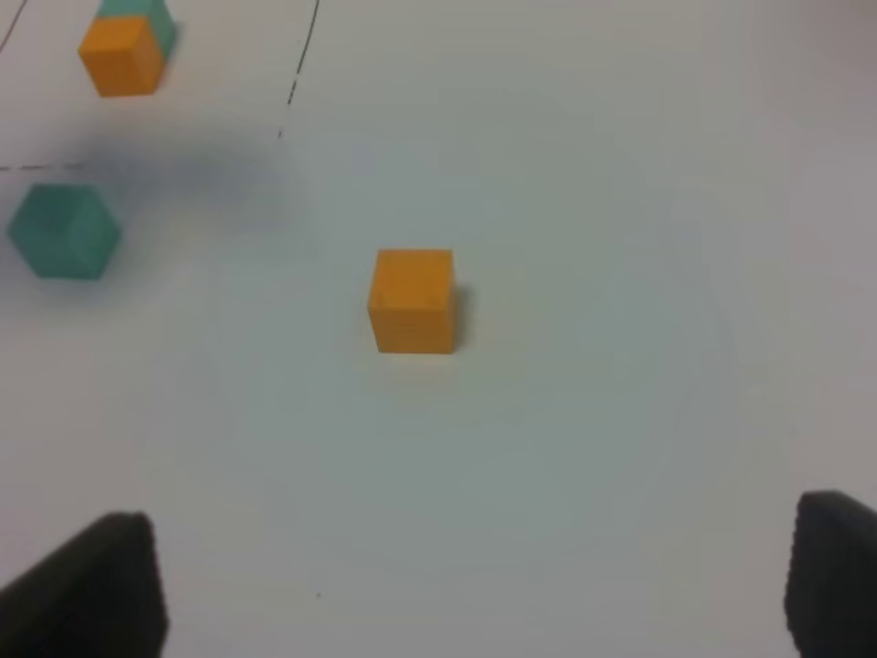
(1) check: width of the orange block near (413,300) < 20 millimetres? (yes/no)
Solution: no
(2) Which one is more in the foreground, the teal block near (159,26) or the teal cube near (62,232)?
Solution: the teal cube
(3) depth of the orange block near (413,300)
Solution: 41.0 centimetres
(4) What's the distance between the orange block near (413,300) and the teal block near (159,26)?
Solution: 35.3 centimetres
